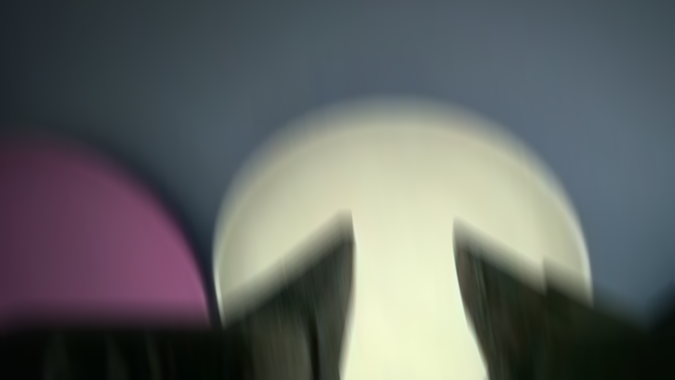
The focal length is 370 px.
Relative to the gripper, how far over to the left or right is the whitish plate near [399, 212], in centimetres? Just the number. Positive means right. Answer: +1
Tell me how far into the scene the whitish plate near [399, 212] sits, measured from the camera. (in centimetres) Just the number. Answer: 21
